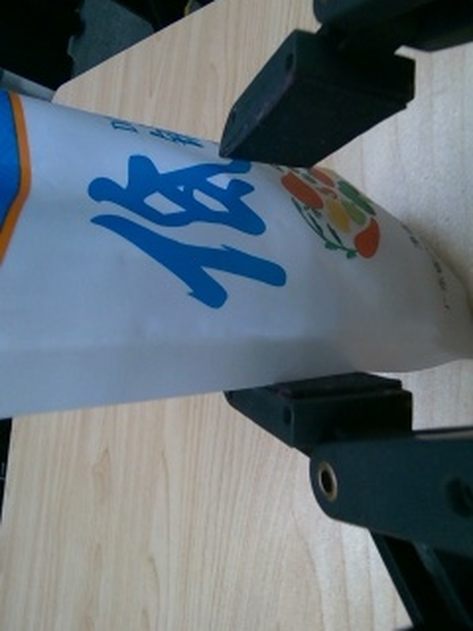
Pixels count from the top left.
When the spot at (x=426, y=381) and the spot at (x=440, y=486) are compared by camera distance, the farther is the spot at (x=426, y=381).
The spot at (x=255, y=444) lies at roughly 21.3 cm from the camera.
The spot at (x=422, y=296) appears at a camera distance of 11.8 cm.
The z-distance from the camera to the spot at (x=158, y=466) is 26.3 cm.
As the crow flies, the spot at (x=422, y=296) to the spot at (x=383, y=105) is 5.8 cm.
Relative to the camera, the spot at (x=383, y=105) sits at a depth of 7.7 cm.
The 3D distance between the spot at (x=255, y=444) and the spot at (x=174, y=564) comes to 9.8 cm.
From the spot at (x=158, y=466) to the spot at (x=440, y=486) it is 23.6 cm.
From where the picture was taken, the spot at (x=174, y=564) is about 25.0 cm away.
